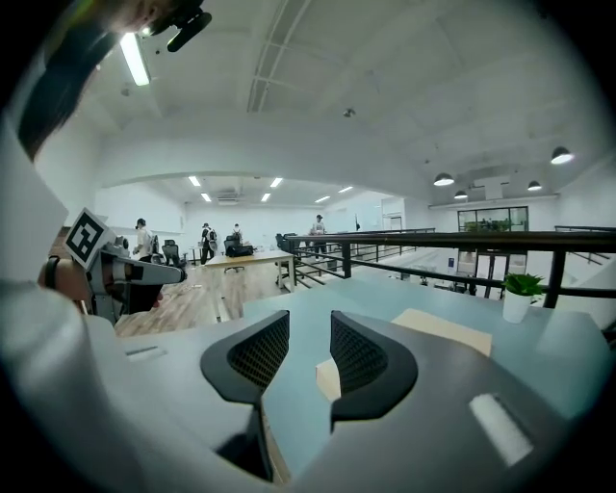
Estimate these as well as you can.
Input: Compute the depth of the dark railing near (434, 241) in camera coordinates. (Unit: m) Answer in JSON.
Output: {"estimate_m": 0.62}
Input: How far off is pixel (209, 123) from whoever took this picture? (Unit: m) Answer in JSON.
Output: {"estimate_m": 1.71}
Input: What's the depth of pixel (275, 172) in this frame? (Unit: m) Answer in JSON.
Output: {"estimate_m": 2.37}
